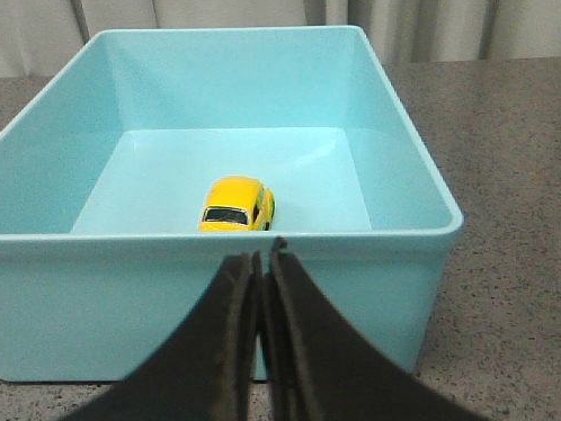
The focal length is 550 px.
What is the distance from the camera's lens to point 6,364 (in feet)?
0.933

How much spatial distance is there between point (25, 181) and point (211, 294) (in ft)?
0.899

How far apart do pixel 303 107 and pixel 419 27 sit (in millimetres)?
292

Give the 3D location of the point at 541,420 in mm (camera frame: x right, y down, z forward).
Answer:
(124, 100, 281)

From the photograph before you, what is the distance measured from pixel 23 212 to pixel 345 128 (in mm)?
307

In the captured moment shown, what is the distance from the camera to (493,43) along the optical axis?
0.741 meters

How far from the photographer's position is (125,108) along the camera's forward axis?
524 mm

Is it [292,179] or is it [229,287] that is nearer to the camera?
[229,287]

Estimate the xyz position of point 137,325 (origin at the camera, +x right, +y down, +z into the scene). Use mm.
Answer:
(-68, 55, 267)

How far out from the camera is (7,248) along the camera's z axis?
0.233 metres

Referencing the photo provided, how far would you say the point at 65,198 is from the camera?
39.6 cm

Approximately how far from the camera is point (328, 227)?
408mm

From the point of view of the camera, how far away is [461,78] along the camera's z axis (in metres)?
0.662

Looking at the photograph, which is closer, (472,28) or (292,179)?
(292,179)

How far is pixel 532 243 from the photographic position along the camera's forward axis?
15.53 inches

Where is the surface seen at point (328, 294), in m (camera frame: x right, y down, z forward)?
(0.022, 0.038, 0.256)

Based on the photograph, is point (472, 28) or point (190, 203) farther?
point (472, 28)

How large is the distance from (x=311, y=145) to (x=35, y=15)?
1.241 feet

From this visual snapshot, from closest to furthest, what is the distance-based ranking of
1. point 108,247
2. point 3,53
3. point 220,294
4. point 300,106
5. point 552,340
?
point 220,294 → point 108,247 → point 552,340 → point 300,106 → point 3,53

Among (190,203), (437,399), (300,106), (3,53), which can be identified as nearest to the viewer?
(437,399)

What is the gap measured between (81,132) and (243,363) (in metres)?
0.376

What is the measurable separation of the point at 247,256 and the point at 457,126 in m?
0.477

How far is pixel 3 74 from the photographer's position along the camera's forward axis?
2.240 feet
